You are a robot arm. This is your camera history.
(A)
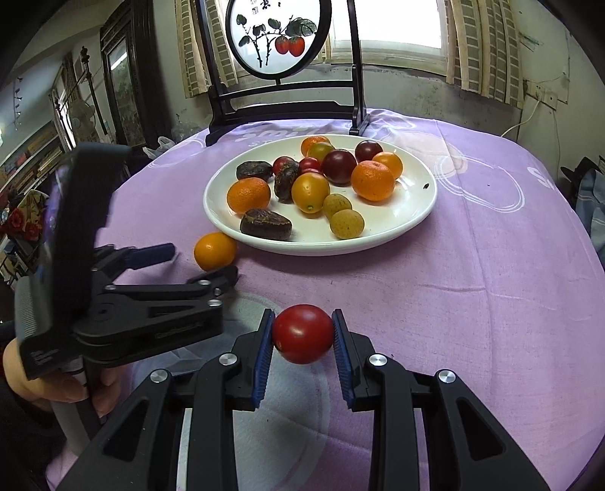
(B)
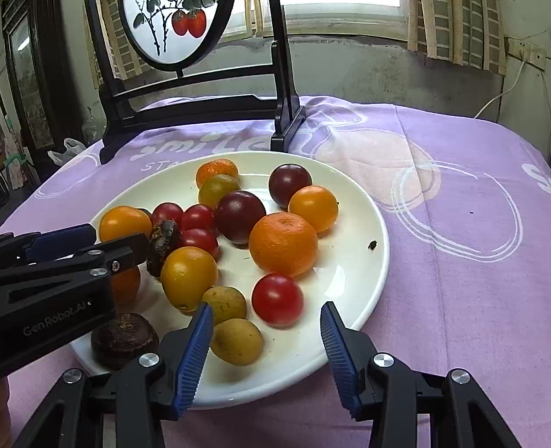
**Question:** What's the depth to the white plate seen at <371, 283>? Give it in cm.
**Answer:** Maybe 14.6 centimeters.

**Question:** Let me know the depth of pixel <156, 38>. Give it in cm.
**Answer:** 34.2 centimeters or so.

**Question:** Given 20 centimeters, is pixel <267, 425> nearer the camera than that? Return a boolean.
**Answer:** True

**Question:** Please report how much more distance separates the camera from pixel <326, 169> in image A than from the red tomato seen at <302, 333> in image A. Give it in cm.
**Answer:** 15.3 centimeters.

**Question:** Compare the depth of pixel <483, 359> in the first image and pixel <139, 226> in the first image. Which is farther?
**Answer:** Looks like pixel <139, 226> in the first image.

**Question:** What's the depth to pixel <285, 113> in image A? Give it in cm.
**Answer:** Roughly 43.8 centimeters.

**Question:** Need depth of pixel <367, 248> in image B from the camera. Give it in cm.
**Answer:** It's about 18.1 centimeters away.

